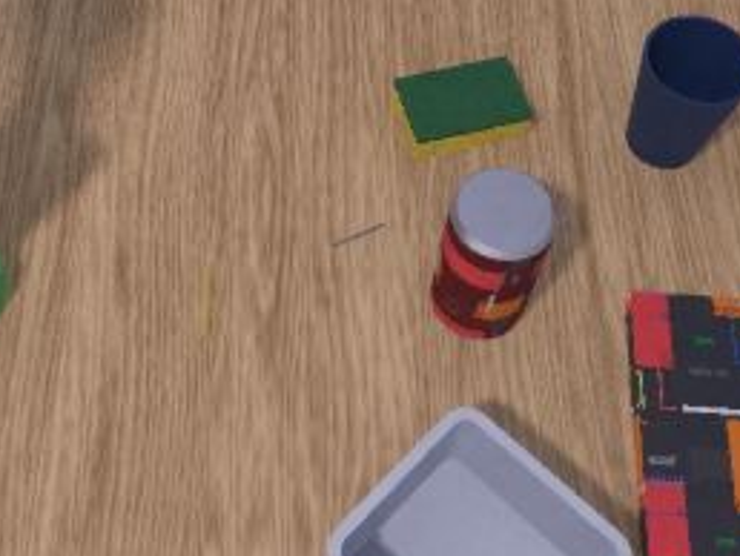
[request] Estimate the distance from the camera to the sponge at (460, 107).
Options: 83.3cm | 50.2cm | 18.2cm | 30.2cm
[reply] 83.3cm
[request] how far is it the can at (491, 250) to the cup at (695, 73)
Options: 27.2cm | 41.4cm
[reply] 27.2cm
[request] Estimate depth: the can at (491, 250).
Options: 112.2cm | 67.1cm | 187.7cm
[reply] 67.1cm
[request] If I'm looking through this camera, how far away is the cup at (695, 73)?
Options: 83.4cm | 167.9cm
[reply] 83.4cm
[request] For this image, determine the depth of point (451, 434).
Options: 33.9cm | 138.4cm | 68.5cm
[reply] 68.5cm
[request] In this picture, how far from the camera is point (509, 497)?
Options: 71.2cm | 314.2cm | 149.6cm | 33.9cm
[reply] 71.2cm
